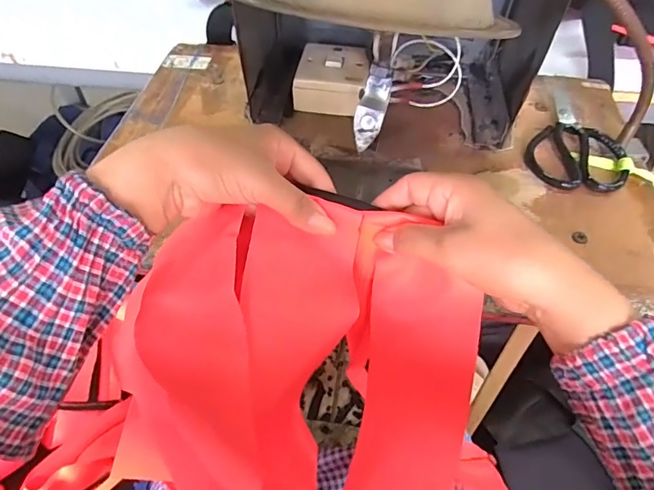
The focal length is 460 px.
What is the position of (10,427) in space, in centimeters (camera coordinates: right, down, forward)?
(-16.1, 9.3, 23.2)

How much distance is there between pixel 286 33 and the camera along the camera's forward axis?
23.79 inches

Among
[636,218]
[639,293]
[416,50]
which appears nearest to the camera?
[639,293]

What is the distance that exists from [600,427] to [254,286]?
219mm

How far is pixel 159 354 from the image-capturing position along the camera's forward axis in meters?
0.302

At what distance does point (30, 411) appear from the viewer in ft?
0.777

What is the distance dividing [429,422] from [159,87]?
50.2 cm

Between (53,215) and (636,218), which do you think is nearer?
(53,215)

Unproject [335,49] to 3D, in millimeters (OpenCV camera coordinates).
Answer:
(10, -242, 562)

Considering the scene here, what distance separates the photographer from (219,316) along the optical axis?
28.3 centimetres

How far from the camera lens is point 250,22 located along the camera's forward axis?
19.91 inches

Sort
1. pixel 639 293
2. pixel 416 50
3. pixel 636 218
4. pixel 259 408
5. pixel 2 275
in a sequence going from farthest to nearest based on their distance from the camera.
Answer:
pixel 416 50
pixel 636 218
pixel 639 293
pixel 259 408
pixel 2 275

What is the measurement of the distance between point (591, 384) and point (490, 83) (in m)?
0.444

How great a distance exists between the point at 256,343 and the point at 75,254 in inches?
4.61

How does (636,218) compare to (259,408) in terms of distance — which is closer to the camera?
(259,408)

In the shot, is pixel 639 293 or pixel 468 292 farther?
pixel 639 293

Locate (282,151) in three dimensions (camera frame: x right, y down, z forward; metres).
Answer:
(-0.030, -0.063, 0.309)

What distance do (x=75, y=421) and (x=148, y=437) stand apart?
242 mm

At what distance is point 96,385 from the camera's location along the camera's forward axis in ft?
1.867

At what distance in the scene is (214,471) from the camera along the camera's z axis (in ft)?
1.100

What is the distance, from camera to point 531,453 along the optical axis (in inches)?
32.96

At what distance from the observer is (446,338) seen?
32.2 cm

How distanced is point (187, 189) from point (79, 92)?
1.360 metres
